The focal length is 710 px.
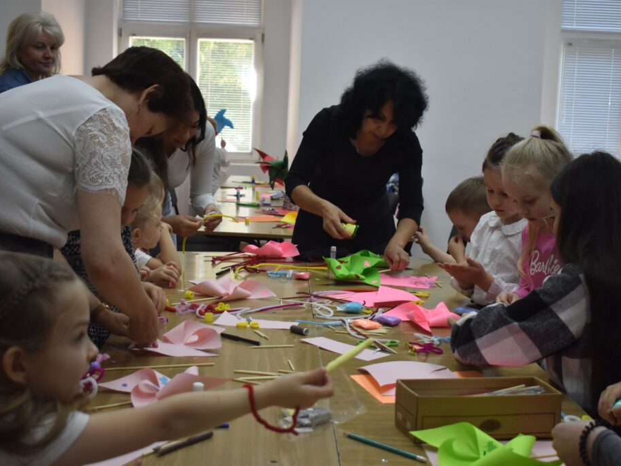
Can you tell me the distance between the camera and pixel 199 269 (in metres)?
2.85

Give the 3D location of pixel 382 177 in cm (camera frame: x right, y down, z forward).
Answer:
(32, -25, 316)

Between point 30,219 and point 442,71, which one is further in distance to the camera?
point 442,71

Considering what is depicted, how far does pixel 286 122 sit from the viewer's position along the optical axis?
26.6ft

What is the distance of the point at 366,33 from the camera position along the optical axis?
546cm

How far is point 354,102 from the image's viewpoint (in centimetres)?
302

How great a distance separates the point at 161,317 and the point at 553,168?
49.0 inches

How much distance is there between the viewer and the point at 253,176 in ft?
22.6

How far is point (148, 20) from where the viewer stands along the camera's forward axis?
7922 mm

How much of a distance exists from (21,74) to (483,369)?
328 centimetres

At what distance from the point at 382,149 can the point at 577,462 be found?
2.08 m

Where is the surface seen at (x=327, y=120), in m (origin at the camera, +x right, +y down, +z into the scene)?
(0.07, -0.49, 3.12)

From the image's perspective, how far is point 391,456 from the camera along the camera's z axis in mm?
1213

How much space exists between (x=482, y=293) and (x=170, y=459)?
1517mm

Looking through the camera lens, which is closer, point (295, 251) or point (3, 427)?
point (3, 427)

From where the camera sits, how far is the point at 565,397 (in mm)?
1515

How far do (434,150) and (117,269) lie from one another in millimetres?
4317

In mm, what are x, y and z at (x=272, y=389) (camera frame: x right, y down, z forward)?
(-55, 223, 1019)

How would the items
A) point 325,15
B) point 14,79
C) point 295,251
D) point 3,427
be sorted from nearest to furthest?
1. point 3,427
2. point 295,251
3. point 14,79
4. point 325,15

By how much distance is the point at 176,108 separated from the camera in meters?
1.87

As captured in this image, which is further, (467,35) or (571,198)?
(467,35)

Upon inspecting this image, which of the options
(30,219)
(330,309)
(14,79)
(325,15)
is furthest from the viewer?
(325,15)

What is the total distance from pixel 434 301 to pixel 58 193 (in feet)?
4.38
